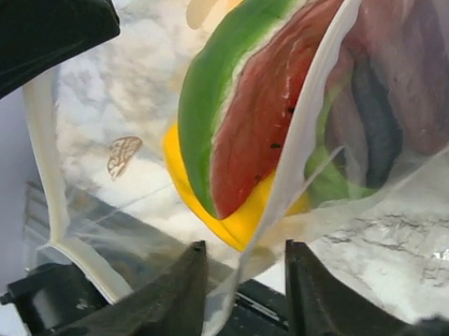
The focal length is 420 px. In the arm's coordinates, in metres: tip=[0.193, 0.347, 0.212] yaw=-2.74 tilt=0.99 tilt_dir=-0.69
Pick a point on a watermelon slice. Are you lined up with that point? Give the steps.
Watermelon slice: at (253, 99)
Where the gripper would land if it went straight down: (416, 215)
Offset right in the image: about -0.013 m
Offset up in the image: about 0.059 m
Image right, in the arm's axes = (cos(yaw), sin(yaw)) = (cos(-2.74), sin(-2.74)) = (-0.920, -0.391)
Image up, in the arm's axes = (-sin(yaw), cos(yaw)) = (0.391, -0.920)
Move = offset right * image right + offset up * image up = -0.013 * (-0.920, -0.391) + 0.059 * (0.391, -0.920) = (0.035, -0.049) m
Target = tip + move = (0.193, 0.347) + (0.035, -0.049) = (0.228, 0.298) m
Distance to move = sqrt(0.035^2 + (-0.049)^2) = 0.060 m
Lined up (within 0.02 m)? 0.060 >= 0.02, so no
